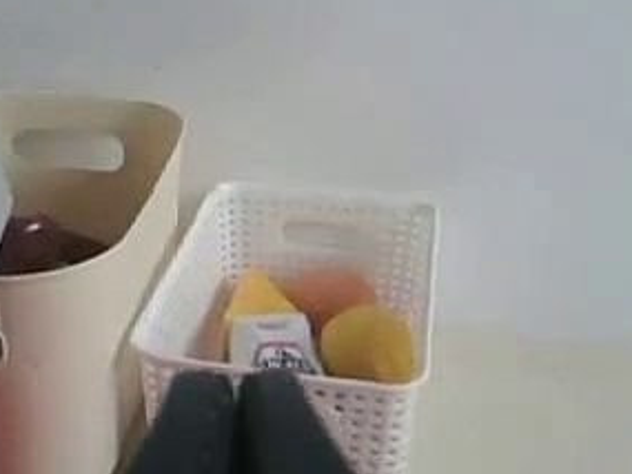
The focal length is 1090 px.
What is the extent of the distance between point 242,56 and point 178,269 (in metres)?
0.14

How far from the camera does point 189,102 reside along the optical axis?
0.69 meters

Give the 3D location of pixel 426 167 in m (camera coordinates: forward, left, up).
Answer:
(0.687, -0.069, 0.044)

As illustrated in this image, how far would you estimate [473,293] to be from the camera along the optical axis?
0.73 meters

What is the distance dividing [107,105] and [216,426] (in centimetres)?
61.2

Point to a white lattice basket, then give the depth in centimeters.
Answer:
[378,240], 71.0 centimeters

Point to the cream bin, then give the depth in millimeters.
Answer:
[38, 302], 487 millimeters

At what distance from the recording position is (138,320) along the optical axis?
0.56m

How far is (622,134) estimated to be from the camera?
0.66 metres

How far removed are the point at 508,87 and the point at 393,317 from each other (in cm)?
15.3

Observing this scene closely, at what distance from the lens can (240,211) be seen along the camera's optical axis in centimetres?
71.5

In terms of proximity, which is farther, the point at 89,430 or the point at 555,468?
the point at 555,468

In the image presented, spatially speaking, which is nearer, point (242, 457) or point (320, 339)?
point (242, 457)

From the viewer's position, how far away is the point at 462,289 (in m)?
0.73

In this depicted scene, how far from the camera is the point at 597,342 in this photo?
730mm

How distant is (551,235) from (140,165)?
262mm

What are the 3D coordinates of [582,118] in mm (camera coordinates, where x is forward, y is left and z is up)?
(654, -156, 70)

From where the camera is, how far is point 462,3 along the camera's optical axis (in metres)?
0.63
